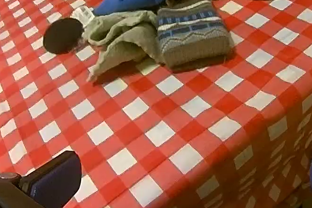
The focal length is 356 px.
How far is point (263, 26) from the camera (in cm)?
50.9
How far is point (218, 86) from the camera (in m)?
0.443
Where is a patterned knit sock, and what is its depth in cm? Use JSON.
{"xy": [191, 31], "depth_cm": 48.6}
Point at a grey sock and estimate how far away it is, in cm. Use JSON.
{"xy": [121, 37], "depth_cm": 46.8}
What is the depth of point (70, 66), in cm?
53.6
